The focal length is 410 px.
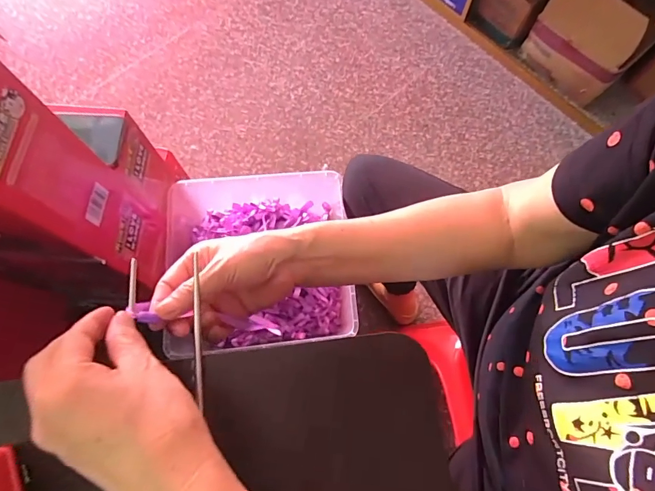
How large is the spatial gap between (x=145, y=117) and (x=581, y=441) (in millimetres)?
1378

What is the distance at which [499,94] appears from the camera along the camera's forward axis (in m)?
1.358

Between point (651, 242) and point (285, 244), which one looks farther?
point (285, 244)

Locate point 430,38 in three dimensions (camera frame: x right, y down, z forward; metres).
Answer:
(0.365, -0.731, 1.423)

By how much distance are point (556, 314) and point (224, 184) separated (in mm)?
608

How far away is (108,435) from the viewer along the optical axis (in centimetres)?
22.0

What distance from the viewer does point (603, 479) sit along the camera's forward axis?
223 mm

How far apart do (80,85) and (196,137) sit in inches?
16.80

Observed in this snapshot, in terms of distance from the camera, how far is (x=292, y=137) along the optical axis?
1.267 meters

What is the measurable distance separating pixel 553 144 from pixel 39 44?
1.736 m

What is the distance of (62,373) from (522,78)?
5.130ft

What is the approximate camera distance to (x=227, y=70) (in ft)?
4.496

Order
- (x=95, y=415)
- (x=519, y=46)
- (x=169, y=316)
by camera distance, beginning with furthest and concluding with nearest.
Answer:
(x=519, y=46)
(x=169, y=316)
(x=95, y=415)

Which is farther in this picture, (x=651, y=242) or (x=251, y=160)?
(x=251, y=160)

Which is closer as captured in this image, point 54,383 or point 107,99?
point 54,383

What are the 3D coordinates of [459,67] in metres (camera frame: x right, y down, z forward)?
(0.457, -0.612, 1.380)

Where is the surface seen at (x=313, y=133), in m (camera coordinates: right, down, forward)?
(-0.040, -0.345, 1.274)

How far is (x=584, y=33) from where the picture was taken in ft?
3.877

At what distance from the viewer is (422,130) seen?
128.5cm

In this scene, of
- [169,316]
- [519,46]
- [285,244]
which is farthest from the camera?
[519,46]

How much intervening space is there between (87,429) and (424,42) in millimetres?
1517

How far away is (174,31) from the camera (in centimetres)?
144.4

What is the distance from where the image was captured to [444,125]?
129.2 cm
